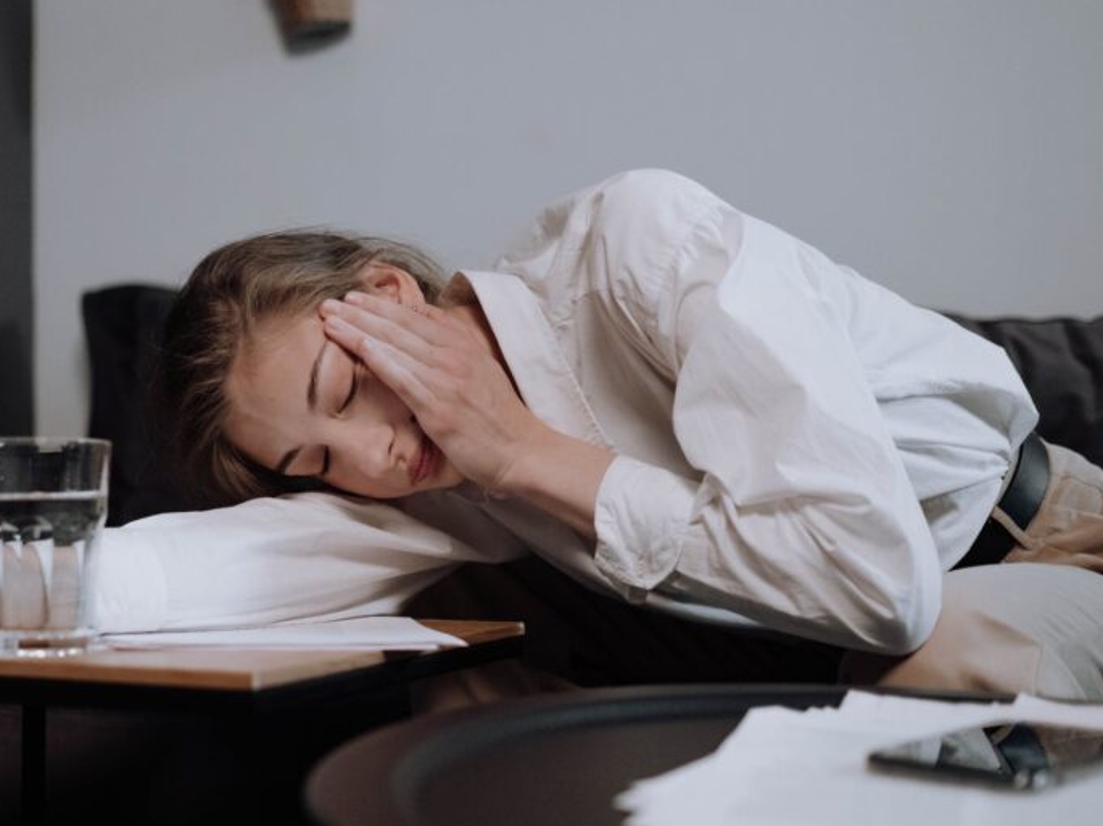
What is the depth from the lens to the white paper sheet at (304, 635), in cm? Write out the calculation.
Edge pixels: (100, 635), (456, 635)
True size across the line of sight: about 24.5 cm
Size in pixels = 456 - 100 = 356 px
Focal length: about 1350 px
Distance from the camera = focal length * true size / size in pixels = 1350 * 24.5 / 356 = 92.9 cm
